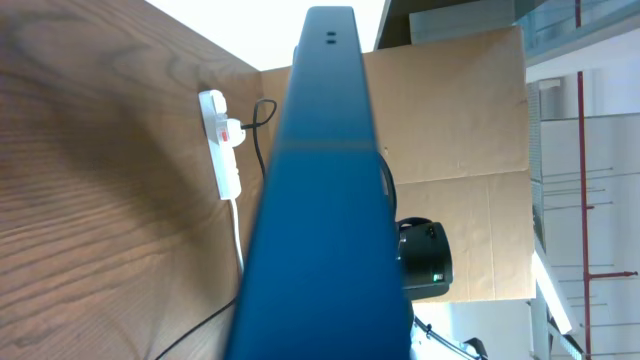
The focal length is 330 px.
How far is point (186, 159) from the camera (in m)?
0.519
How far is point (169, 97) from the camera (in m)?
0.490
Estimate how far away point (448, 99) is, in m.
0.931
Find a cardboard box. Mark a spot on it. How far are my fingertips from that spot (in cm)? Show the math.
Where the fingertips would meet: at (319, 295), depth ≈ 9.5 cm
Cardboard box: at (447, 91), depth ≈ 92.8 cm
Ahead = object depth - fingertip depth = 92.8 - 9.5 = 83.3 cm
Right of the fingertips ≈ 35.8 cm
Down from the fingertips ≈ -28.8 cm
Distance = sqrt(ahead^2 + right^2 + down^2) = sqrt(83.3^2 + 35.8^2 + (-28.8)^2) = 95.1 cm
